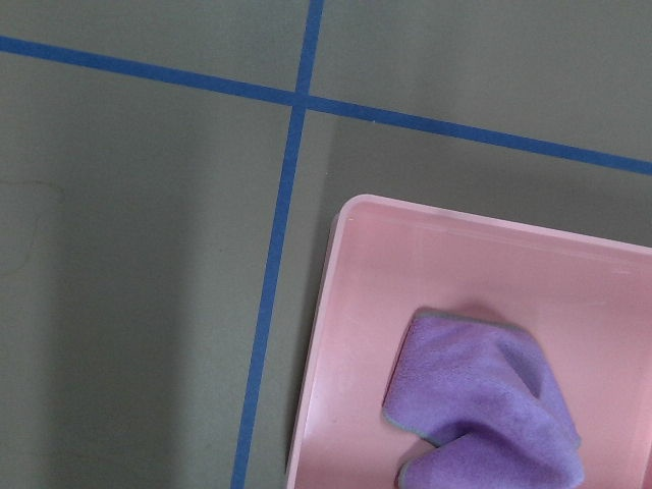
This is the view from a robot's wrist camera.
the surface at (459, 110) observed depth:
356mm
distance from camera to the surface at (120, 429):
350mm
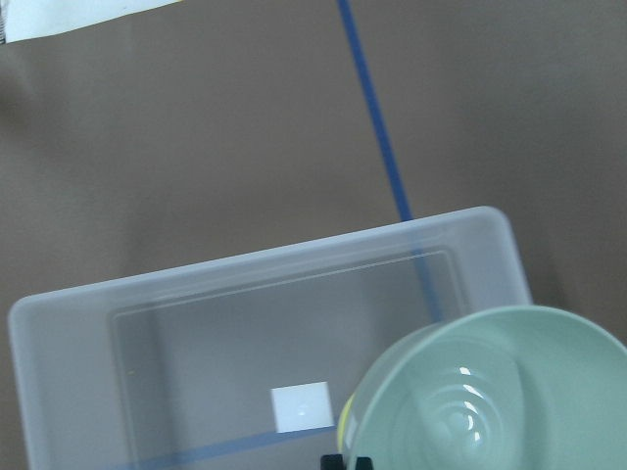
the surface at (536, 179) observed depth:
385mm
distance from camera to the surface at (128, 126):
418mm
